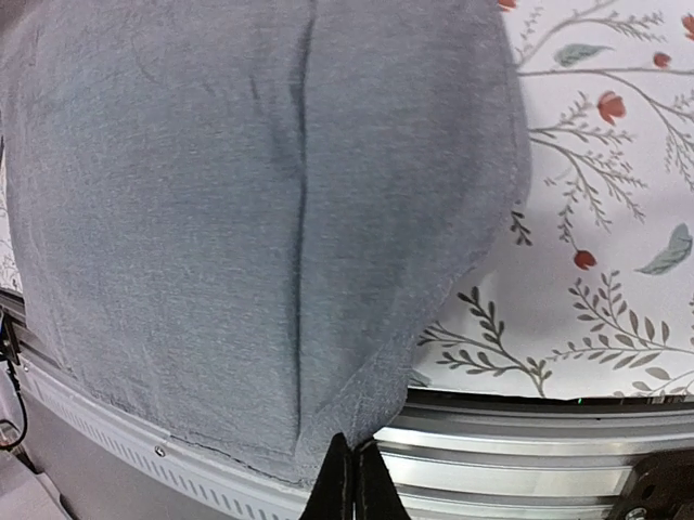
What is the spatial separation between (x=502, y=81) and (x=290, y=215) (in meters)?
0.097

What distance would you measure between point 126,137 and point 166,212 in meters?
0.054

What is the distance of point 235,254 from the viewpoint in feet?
0.540

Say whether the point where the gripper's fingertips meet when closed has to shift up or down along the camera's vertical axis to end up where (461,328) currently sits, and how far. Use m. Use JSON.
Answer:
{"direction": "up", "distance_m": 0.025}

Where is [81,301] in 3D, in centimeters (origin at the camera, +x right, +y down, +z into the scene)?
(-19.9, 3.3, 22.5)

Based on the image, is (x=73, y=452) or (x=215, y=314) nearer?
(x=215, y=314)

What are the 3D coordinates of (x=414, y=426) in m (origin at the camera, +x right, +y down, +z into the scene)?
(0.030, 0.077, 0.156)

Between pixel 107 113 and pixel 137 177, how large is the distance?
5.1cm

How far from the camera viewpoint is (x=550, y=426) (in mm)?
134

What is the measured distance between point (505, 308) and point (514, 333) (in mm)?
11

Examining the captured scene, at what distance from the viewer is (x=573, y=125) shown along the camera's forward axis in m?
0.108

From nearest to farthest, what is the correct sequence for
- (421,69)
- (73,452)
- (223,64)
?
(421,69), (223,64), (73,452)

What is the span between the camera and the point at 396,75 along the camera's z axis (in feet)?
0.395

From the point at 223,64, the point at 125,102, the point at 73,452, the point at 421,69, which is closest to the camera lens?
the point at 421,69

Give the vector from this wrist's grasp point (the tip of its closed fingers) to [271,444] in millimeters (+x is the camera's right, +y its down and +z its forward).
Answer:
(-45, 52, 93)

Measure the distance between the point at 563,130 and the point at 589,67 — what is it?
0.088 feet

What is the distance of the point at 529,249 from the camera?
0.405 feet

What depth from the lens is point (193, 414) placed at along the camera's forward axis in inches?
8.11

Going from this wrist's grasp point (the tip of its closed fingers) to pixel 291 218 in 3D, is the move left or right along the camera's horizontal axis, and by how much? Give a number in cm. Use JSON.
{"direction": "left", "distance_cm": 2.5}

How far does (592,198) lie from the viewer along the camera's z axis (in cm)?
11.1

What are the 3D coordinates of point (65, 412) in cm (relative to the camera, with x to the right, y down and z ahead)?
(-31.7, 17.3, 30.4)

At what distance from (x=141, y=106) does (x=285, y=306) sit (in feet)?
0.432

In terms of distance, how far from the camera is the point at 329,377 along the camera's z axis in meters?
0.162

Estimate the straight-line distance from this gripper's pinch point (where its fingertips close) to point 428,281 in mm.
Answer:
67

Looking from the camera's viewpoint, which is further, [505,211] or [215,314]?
[215,314]

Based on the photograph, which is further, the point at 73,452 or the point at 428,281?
the point at 73,452

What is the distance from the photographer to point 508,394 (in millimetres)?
138
